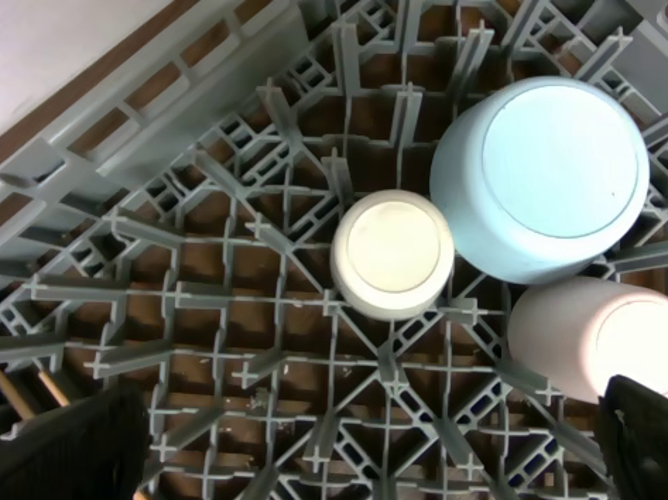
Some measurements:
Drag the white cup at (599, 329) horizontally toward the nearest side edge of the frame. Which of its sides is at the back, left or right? left
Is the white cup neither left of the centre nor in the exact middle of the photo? yes
